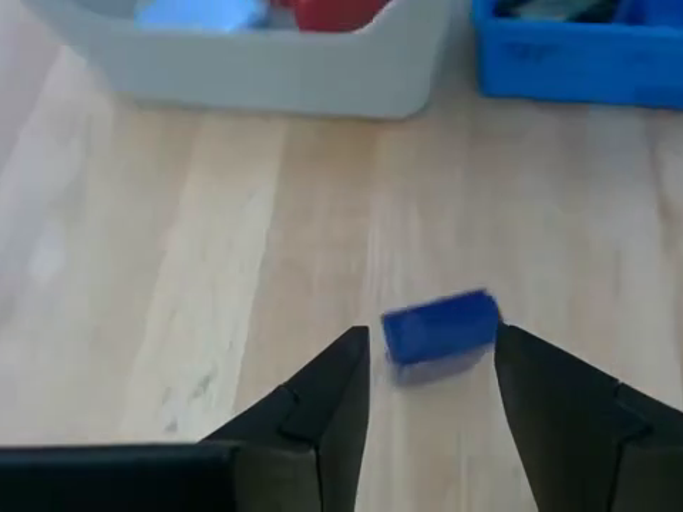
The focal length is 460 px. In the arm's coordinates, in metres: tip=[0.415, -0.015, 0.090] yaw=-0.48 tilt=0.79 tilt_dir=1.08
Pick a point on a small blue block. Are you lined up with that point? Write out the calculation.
Small blue block: pixel (440, 330)
Going straight down, the gripper lands at: (419, 371)
Gap right in the picture ≈ 0.006 m
Gap up in the picture ≈ 0.011 m
Picture right, in the arm's axes = (cos(yaw), sin(yaw)) = (cos(-0.48), sin(-0.48)) = (0.887, -0.462)
Picture up, in the arm's axes = (-sin(yaw), cos(yaw)) = (0.462, 0.887)
Move = gap right * picture right + gap up * picture up = 0.006 * (0.887, -0.462) + 0.011 * (0.462, 0.887) = (0.010, 0.007) m
Target = tip + move = (0.415, -0.015) + (0.010, 0.007) = (0.425, -0.008) m
Distance to move = sqrt(0.010^2 + 0.007^2) = 0.012 m
Lined up (within 0.02 m)? 0.012 < 0.02, so yes
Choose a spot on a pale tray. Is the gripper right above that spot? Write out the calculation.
Pale tray: pixel (256, 64)
Going straight down, the gripper lands at: (419, 371)
Gap right in the picture ≈ -0.067 m
Gap up in the picture ≈ 0.134 m
Picture right, in the arm's axes = (cos(yaw), sin(yaw)) = (cos(-0.48), sin(-0.48)) = (0.887, -0.462)
Picture up, in the arm's axes = (-sin(yaw), cos(yaw)) = (0.462, 0.887)
Move = gap right * picture right + gap up * picture up = -0.067 * (0.887, -0.462) + 0.134 * (0.462, 0.887) = (0.002, 0.150) m
Target = tip + move = (0.415, -0.015) + (0.002, 0.150) = (0.417, 0.135) m
Distance to move = sqrt(0.002^2 + 0.150^2) = 0.150 m
Lined up (within 0.02 m)? 0.150 >= 0.02, so no
